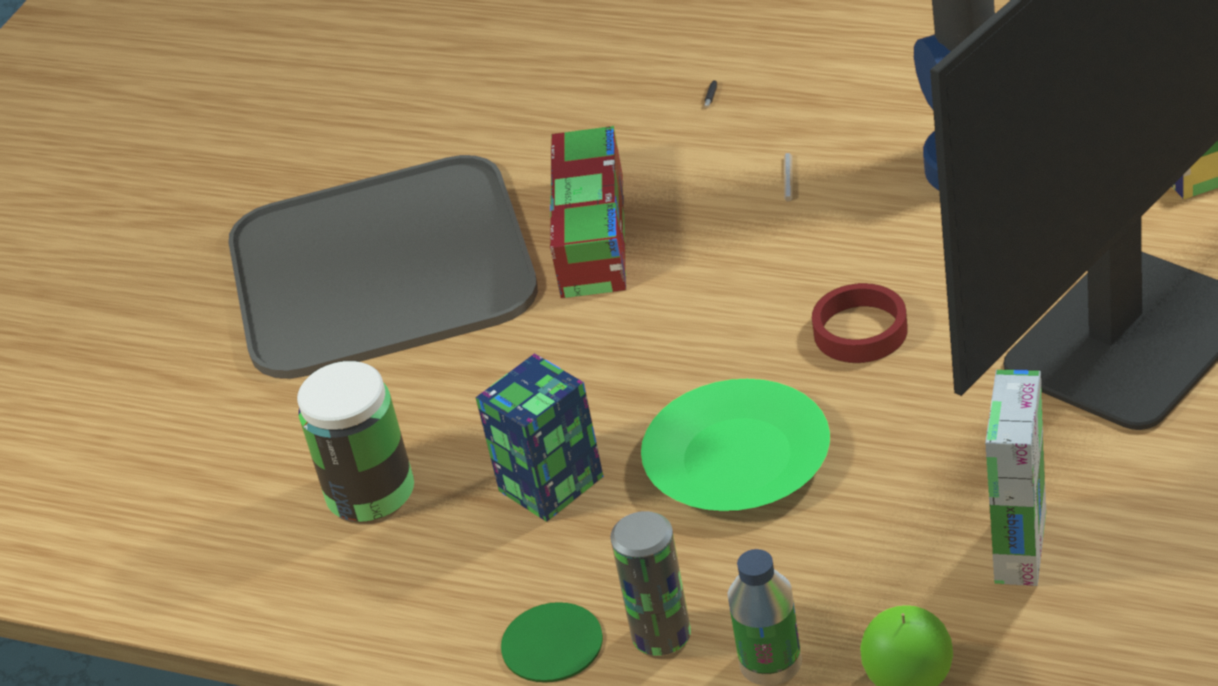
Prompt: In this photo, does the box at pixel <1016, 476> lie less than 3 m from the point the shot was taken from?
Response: Yes

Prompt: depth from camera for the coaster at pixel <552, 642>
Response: 2.12 m

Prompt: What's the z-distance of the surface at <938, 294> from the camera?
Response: 2.40 m

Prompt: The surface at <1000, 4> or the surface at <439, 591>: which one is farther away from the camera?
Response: The surface at <1000, 4>

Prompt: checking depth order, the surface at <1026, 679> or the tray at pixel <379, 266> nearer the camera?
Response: The surface at <1026, 679>

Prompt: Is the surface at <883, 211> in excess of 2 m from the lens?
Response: Yes

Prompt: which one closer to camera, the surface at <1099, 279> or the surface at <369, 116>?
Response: The surface at <1099, 279>

